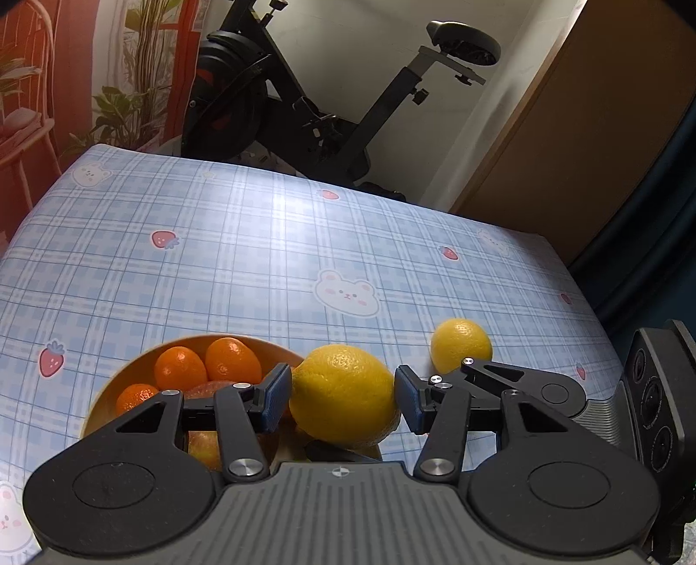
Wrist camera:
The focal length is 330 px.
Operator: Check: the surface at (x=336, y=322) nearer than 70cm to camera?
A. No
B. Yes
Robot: B
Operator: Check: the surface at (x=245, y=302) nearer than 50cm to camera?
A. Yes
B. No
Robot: A
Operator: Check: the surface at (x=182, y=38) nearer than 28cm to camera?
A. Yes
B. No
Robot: B
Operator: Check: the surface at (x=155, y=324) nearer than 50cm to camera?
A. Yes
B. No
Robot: A
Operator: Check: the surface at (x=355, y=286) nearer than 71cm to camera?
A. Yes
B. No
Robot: A
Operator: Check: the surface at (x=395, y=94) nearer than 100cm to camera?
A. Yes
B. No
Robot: A
